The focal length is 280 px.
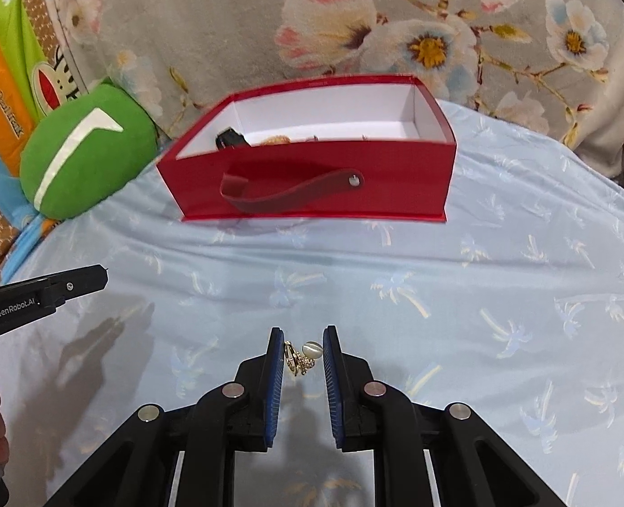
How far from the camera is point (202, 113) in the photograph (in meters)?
0.511

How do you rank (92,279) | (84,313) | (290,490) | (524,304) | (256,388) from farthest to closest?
(84,313) → (524,304) → (92,279) → (290,490) → (256,388)

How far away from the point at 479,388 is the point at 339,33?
0.505 metres

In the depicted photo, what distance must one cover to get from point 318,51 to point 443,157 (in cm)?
33.0

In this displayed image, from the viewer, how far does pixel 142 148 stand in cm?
50.2

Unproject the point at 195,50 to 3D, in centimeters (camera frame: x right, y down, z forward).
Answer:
(-21.6, -38.9, 39.0)

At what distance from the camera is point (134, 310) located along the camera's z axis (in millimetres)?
232

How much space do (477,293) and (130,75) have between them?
0.712 m

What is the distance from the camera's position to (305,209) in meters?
0.300

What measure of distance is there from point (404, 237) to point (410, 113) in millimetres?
274

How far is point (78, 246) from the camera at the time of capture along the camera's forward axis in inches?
13.66

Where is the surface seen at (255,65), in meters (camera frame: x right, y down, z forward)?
(-0.102, -0.352, 0.425)

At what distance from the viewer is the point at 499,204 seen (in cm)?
29.2

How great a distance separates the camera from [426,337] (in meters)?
0.184

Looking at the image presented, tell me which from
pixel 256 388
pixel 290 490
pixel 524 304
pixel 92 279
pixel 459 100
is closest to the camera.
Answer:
pixel 256 388

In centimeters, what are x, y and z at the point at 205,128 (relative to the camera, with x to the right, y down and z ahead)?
(-16.1, -19.4, 37.5)

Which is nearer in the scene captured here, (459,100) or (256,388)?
(256,388)

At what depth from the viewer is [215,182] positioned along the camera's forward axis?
0.949 ft

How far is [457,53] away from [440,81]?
0.222ft

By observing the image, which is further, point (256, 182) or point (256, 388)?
point (256, 182)

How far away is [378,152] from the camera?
0.232 metres

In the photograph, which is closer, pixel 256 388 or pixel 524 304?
pixel 256 388

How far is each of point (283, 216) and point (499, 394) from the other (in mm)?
271
